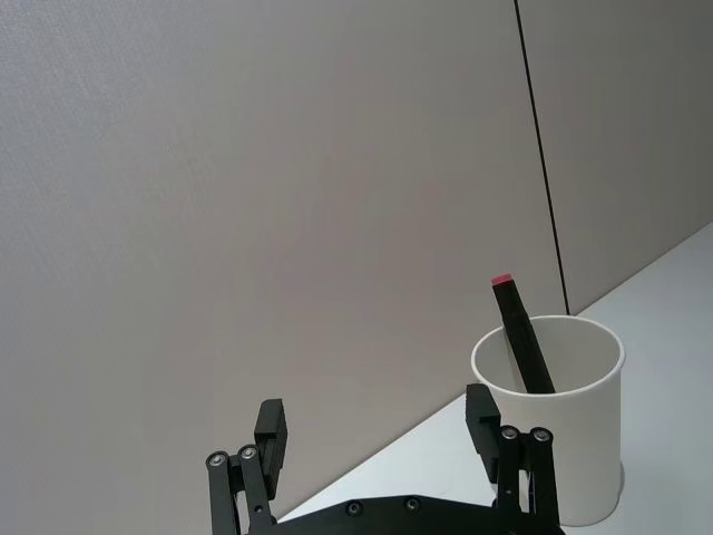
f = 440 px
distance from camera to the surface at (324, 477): 14.1 in.
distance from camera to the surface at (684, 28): 20.7 in.
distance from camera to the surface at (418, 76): 14.5 in.
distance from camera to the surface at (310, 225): 13.3 in.
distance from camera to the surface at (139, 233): 11.1 in.
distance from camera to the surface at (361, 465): 14.6 in.
